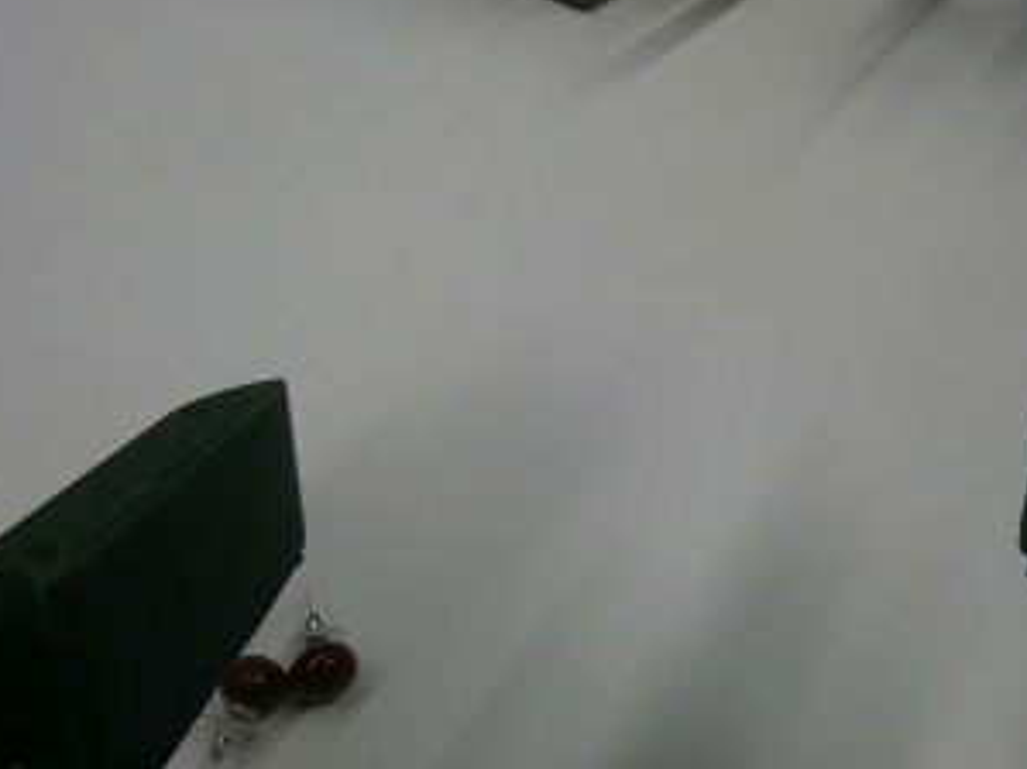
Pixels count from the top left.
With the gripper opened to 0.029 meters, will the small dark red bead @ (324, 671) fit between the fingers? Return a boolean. True
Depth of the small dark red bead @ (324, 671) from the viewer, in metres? Around 0.136 meters
